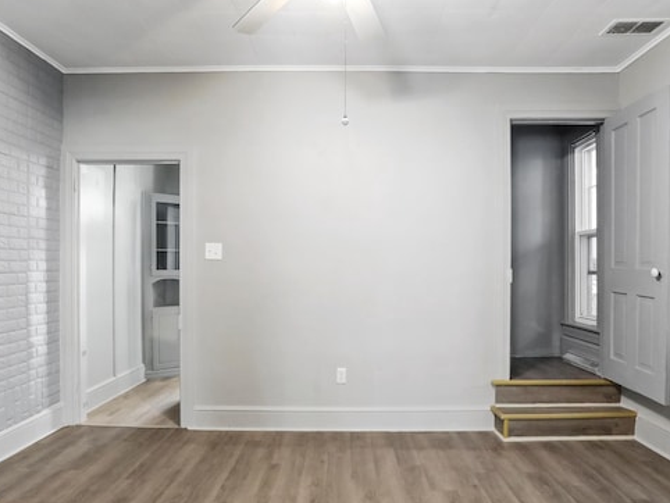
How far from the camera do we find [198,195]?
381 centimetres

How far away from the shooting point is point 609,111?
3837 mm

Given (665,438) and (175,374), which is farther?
(175,374)

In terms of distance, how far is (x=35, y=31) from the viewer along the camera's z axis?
3257 millimetres

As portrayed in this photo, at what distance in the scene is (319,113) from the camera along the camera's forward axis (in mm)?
3818

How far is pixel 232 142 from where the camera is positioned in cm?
383

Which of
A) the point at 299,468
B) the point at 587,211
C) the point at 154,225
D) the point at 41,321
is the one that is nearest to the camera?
the point at 299,468

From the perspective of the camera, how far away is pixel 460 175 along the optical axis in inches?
150

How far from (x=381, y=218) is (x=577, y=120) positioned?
1700mm

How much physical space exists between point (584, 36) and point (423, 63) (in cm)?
106

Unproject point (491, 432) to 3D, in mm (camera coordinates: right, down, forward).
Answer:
(1141, 1325, 3668)

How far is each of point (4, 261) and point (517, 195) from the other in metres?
4.29

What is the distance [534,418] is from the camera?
351 cm

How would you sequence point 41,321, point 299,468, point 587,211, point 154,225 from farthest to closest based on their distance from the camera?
point 154,225 → point 587,211 → point 41,321 → point 299,468

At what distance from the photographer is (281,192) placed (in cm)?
381

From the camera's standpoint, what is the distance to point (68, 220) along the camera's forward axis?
3847 millimetres

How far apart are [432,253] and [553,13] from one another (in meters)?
1.71

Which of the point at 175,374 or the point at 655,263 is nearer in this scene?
the point at 655,263

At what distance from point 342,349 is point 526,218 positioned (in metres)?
2.40

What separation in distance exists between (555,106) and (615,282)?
1.39 m

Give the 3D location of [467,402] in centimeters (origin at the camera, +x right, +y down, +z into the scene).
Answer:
(99, 112, 374)

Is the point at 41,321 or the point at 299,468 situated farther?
the point at 41,321

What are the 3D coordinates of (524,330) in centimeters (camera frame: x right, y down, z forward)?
(184, 76, 490)
